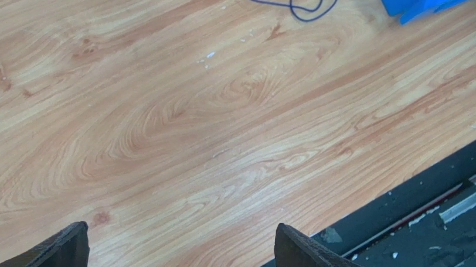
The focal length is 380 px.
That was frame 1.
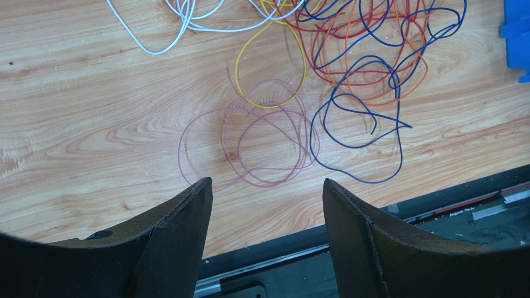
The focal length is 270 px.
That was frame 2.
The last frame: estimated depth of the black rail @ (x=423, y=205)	38 cm.
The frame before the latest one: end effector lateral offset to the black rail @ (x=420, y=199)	25 cm to the right.
